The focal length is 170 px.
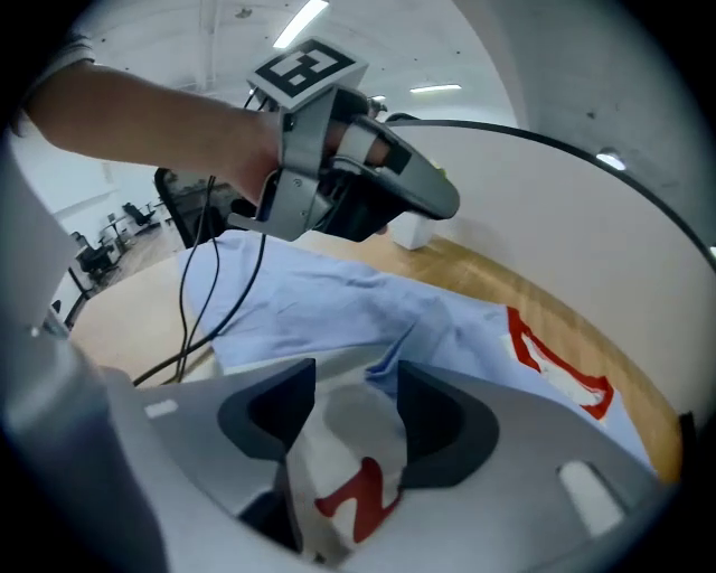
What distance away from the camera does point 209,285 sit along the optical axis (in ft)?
0.62

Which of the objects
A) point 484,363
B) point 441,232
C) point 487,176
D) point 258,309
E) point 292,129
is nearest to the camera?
point 292,129

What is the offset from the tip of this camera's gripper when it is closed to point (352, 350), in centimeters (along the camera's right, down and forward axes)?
(0.3, 0.5, 2.3)

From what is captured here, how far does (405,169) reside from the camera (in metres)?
0.11

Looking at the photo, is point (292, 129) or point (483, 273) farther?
point (483, 273)

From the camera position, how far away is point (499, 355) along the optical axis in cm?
12.3

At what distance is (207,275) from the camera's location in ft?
0.67

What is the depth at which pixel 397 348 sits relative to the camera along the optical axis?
0.13 meters

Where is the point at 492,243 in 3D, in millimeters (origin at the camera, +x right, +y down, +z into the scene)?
(264, -70, 274)

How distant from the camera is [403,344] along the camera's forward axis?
135mm

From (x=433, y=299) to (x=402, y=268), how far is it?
0.08 m

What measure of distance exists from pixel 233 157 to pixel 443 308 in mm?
252

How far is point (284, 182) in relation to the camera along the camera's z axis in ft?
0.37

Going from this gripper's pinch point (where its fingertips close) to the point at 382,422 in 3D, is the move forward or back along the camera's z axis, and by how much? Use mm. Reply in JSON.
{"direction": "back", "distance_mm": 20}

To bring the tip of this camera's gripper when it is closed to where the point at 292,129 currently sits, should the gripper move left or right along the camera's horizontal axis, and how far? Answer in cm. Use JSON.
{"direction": "left", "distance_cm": 4.0}

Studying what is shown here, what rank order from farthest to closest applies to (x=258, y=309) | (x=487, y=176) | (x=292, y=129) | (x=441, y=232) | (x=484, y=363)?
(x=441, y=232), (x=487, y=176), (x=258, y=309), (x=484, y=363), (x=292, y=129)

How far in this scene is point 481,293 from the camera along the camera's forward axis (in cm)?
21.0

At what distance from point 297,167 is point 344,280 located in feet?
0.43

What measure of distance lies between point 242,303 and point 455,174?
0.42 m

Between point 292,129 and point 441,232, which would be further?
point 441,232

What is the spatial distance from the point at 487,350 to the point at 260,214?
0.23 m

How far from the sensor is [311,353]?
125 millimetres

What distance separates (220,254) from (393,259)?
0.994ft

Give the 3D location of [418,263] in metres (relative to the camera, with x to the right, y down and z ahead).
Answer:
(0.099, -0.026, 0.263)

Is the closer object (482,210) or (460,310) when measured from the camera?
(460,310)

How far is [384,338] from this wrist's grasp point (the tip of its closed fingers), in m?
0.04

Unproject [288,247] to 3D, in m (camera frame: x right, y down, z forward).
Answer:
(-0.121, -0.055, 0.279)
